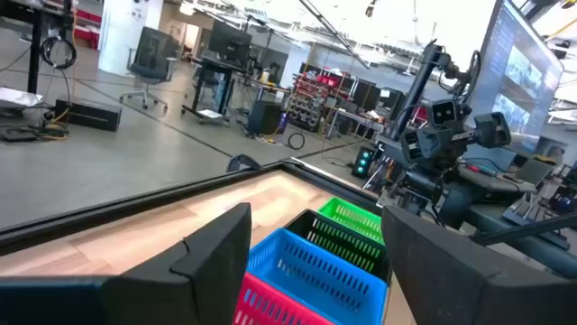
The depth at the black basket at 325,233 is 47.0 cm.
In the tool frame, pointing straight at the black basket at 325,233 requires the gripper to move down.
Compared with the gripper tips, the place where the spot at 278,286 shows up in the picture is lower.
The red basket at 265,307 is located 20.4 cm from the end effector's fingertips.
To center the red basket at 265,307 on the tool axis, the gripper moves 3.4 cm left and 16.5 cm down.
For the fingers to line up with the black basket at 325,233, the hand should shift 4.5 cm right.
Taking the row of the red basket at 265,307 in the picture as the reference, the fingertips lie above it.
